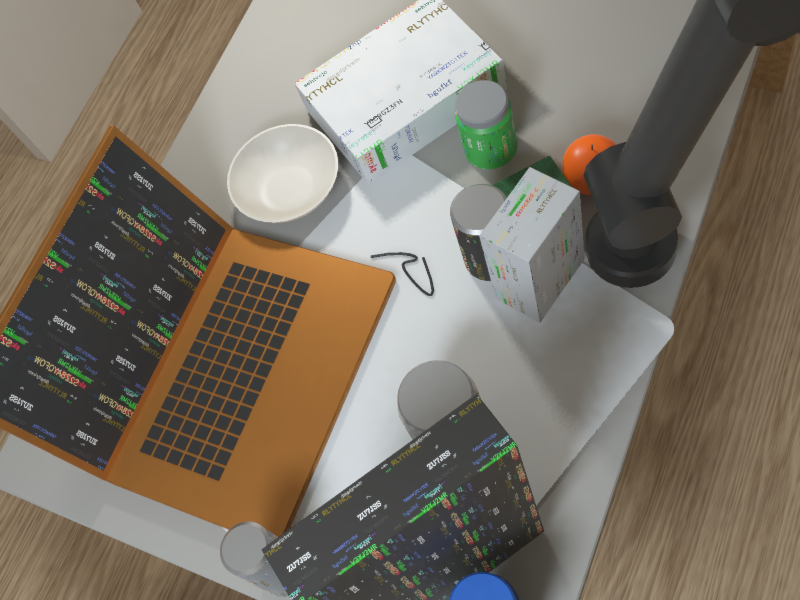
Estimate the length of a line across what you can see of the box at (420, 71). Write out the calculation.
Physical span ≈ 23.1 cm
Opposite edges: (328, 135), (476, 34)
Span in pixels = sqrt((476 - 328)^2 + (135 - 34)^2) = 179 px
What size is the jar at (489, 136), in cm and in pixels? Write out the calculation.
Physical span ≈ 11.3 cm
Opposite edges: (476, 82), (497, 167)
Span in pixels = sqrt((497 - 476)^2 + (167 - 82)^2) = 88 px
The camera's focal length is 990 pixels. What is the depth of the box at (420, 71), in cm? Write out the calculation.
Distance = focal length * physical span / span in pixels = 990 * 23.1 / 179 = 127.8 cm
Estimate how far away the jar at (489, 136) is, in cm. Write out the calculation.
Distance = focal length * physical span / span in pixels = 990 * 11.3 / 88 = 127.1 cm
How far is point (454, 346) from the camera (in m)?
1.161
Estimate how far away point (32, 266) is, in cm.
106.8
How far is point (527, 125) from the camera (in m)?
1.278
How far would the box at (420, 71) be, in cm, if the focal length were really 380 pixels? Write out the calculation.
Distance = focal length * physical span / span in pixels = 380 * 23.1 / 179 = 49.0 cm
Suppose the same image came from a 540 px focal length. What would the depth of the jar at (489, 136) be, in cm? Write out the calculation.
Distance = focal length * physical span / span in pixels = 540 * 11.3 / 88 = 69.3 cm
